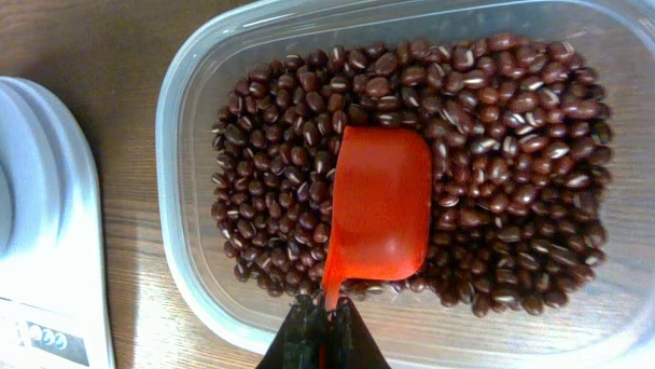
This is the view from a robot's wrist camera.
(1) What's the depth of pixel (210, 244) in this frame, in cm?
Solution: Approx. 14.4 cm
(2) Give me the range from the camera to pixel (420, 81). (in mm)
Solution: Approx. 117 mm
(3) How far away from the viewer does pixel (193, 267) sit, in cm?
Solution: Approx. 13.1 cm
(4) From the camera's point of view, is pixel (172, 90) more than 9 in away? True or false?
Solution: False
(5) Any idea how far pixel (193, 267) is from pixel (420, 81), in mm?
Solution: Approx. 106 mm
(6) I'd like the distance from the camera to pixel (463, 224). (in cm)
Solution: Approx. 11.8 cm
